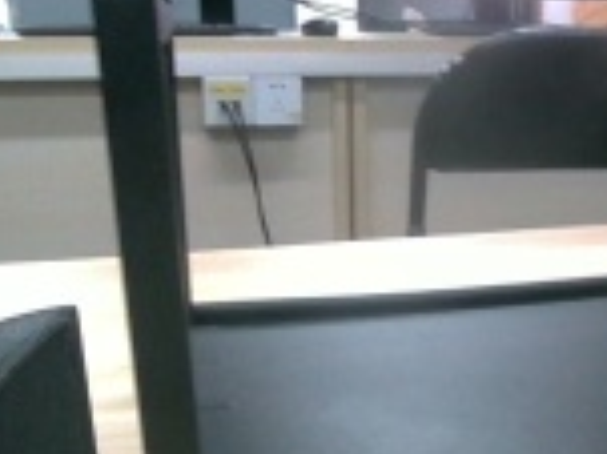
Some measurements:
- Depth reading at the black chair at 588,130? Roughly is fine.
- 962 mm
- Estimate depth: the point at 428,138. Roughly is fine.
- 955 mm
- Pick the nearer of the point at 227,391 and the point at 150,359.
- the point at 150,359
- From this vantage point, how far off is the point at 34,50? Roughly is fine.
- 1453 mm
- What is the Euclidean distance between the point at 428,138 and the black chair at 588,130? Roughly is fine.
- 185 mm
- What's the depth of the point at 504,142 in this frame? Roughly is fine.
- 963 mm
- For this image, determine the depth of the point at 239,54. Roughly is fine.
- 1541 mm
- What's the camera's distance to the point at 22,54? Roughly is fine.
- 1451 mm
